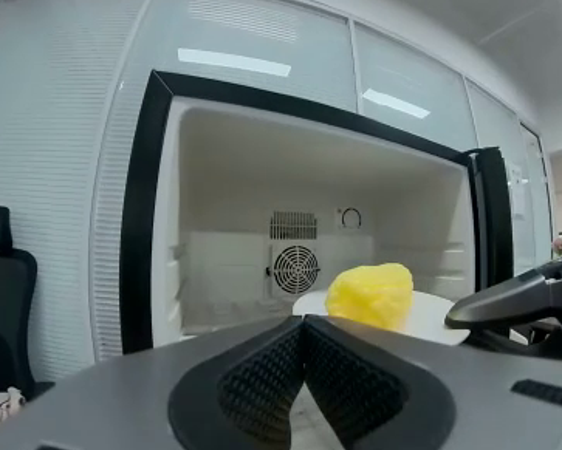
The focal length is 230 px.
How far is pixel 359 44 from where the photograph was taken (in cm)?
104.5

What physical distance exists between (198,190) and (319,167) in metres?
0.178

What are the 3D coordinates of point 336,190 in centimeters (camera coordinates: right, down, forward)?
(9.7, -5.9, 39.7)

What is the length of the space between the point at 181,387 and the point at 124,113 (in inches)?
38.42

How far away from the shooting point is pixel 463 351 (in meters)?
0.063

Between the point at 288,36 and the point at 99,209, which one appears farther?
the point at 288,36

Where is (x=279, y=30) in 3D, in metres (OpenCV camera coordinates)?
(-0.027, -0.945, 0.918)

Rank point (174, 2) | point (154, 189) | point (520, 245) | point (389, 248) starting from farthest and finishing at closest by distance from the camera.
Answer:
point (520, 245)
point (174, 2)
point (389, 248)
point (154, 189)

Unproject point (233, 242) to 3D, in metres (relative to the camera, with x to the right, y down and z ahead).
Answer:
(-0.074, 0.026, 0.358)

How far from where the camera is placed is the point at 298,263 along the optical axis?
0.387m

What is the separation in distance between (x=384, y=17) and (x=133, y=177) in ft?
6.095

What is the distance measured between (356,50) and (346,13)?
0.300 meters

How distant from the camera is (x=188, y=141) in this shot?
0.608 feet

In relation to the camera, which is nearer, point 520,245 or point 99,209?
point 99,209

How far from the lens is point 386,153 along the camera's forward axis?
22.5cm

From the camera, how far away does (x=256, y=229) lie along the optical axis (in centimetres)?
37.1

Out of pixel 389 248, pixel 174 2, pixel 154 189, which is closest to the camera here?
pixel 154 189

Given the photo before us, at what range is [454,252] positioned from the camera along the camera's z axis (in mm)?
280

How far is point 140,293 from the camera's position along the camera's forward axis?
13.6 cm

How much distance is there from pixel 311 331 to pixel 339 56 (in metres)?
1.312

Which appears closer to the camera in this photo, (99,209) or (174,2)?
(99,209)

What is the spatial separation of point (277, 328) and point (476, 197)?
0.325 meters

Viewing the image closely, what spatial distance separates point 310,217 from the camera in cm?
40.5
